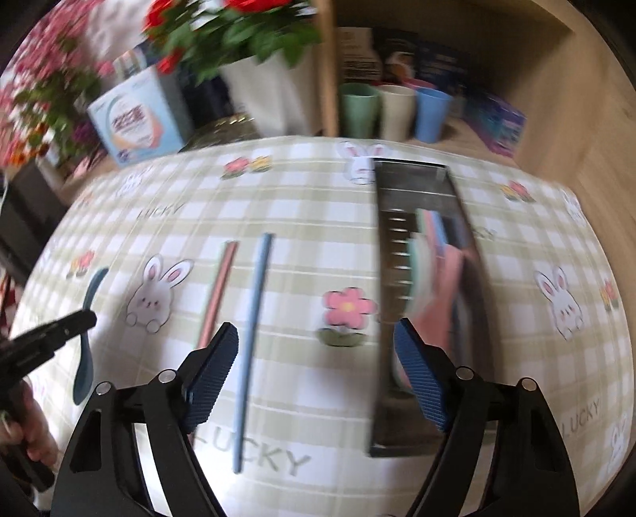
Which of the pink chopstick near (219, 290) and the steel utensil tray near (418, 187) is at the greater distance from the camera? The steel utensil tray.
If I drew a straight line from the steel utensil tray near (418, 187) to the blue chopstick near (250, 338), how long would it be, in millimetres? 256 mm.
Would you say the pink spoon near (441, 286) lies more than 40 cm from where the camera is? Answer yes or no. No.
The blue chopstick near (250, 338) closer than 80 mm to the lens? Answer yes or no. No.
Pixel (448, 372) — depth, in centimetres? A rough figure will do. 7 cm.
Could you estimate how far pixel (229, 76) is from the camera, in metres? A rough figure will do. 0.29 m.
